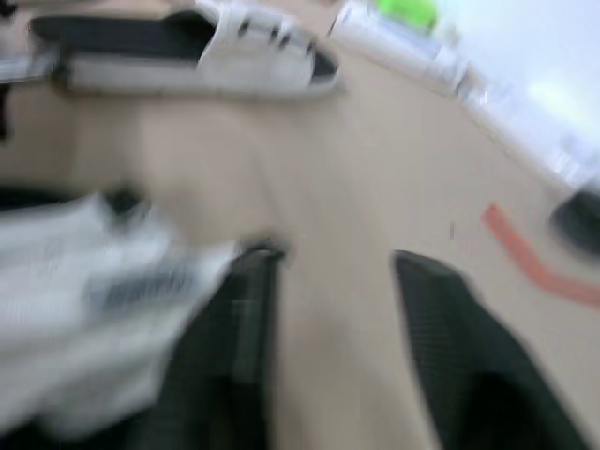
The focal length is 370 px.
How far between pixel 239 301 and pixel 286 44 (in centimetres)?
27.2

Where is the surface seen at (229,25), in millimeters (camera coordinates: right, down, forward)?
(-49, -138, 251)

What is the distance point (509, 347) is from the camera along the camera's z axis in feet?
0.213

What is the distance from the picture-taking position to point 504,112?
527 mm

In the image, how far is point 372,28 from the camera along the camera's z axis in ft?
1.710

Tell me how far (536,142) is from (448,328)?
0.538m

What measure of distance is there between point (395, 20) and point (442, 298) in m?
0.604

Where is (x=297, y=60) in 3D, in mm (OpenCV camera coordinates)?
(-2, -138, 307)

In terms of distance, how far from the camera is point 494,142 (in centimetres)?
48.3

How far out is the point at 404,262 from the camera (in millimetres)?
97

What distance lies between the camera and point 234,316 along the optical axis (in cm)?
6.6

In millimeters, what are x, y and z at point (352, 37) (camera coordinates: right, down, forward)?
(75, -270, 526)

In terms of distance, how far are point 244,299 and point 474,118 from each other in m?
0.534

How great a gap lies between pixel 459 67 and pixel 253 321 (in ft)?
1.941

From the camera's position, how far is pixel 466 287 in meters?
0.075

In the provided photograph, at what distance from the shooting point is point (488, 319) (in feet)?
0.224

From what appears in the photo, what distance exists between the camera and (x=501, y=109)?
531 mm
